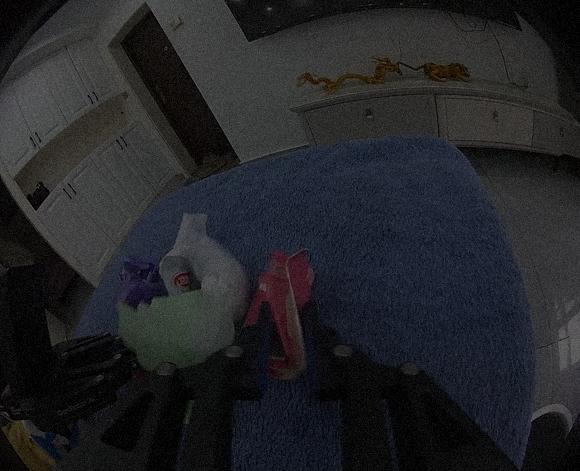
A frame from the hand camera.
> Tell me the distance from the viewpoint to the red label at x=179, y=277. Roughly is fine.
About 16 cm
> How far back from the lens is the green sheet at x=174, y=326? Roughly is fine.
About 11 cm
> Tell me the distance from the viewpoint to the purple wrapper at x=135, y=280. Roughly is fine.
About 19 cm
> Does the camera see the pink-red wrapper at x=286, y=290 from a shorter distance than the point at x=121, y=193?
Yes
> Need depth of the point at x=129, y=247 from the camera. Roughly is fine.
About 35 cm
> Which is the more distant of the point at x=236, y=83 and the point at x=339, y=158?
The point at x=236, y=83
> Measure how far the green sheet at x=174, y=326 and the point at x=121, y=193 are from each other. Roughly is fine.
About 219 cm
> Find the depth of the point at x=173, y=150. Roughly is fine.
About 200 cm
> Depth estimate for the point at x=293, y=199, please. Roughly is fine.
About 22 cm
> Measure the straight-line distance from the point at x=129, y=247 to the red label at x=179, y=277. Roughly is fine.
About 29 cm
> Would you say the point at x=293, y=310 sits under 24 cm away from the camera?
Yes
